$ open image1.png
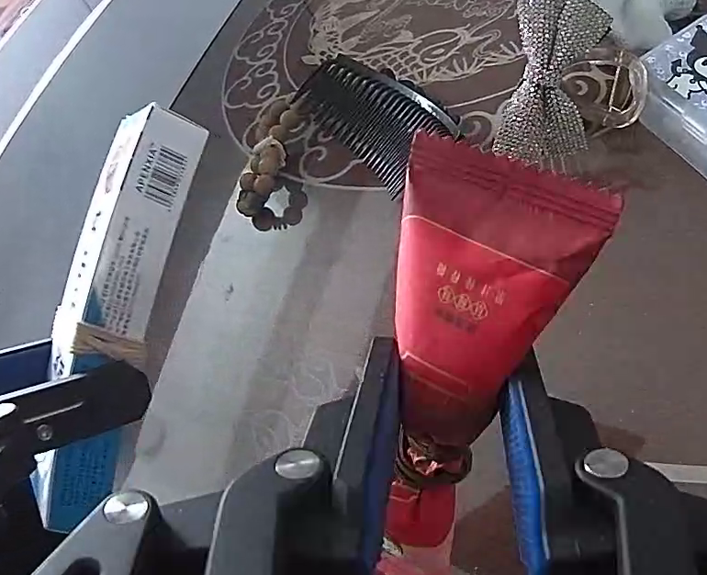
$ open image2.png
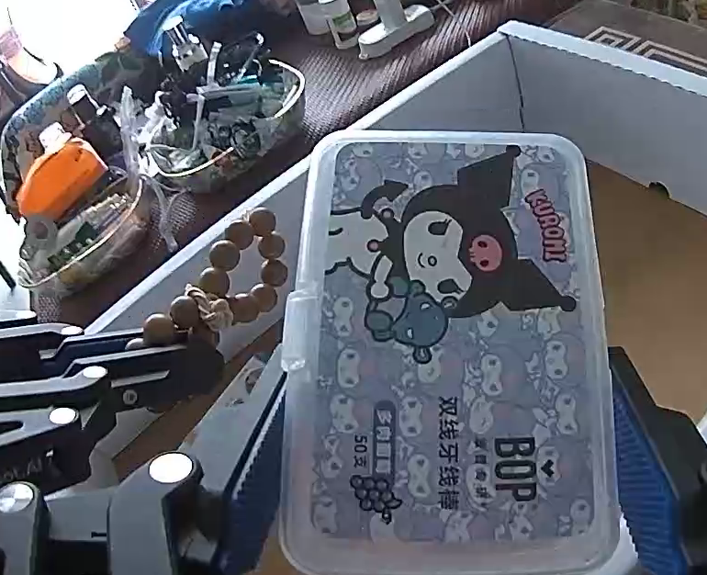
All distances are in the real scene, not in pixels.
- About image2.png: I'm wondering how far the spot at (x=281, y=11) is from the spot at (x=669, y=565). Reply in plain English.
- The Euclidean distance from the spot at (x=669, y=565) to the spot at (x=281, y=11) measures 107.1 cm.
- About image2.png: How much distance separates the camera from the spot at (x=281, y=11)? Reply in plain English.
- The spot at (x=281, y=11) has a depth from the camera of 96.5 cm.
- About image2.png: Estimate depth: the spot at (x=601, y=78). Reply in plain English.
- The estimated depth of the spot at (x=601, y=78) from the camera is 34.3 cm.
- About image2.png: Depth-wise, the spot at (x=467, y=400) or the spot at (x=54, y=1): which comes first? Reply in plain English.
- Out of the spot at (x=467, y=400) and the spot at (x=54, y=1), closest to the camera is the spot at (x=467, y=400).
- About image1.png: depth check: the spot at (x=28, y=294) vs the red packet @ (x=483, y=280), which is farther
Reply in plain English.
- Comparing how far the spot at (x=28, y=294) and the red packet @ (x=483, y=280) are from the camera, the farther is the spot at (x=28, y=294).
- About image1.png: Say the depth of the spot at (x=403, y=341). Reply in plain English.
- The spot at (x=403, y=341) sits 11.1 cm from the camera.
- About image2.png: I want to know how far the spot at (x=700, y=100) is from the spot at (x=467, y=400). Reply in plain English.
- As the crow flies, the spot at (x=700, y=100) to the spot at (x=467, y=400) is 29.2 cm.
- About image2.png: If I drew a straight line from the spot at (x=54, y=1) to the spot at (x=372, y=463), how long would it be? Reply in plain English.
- The vector from the spot at (x=54, y=1) to the spot at (x=372, y=463) has a length of 299.7 cm.
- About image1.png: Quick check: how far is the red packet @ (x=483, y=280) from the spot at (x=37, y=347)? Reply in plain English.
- The distance separating the red packet @ (x=483, y=280) and the spot at (x=37, y=347) is roughly 16.5 cm.
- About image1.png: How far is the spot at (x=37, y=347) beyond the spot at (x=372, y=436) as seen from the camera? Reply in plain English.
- With the spot at (x=372, y=436) set to zero depth, the spot at (x=37, y=347) sits at 9.4 cm.
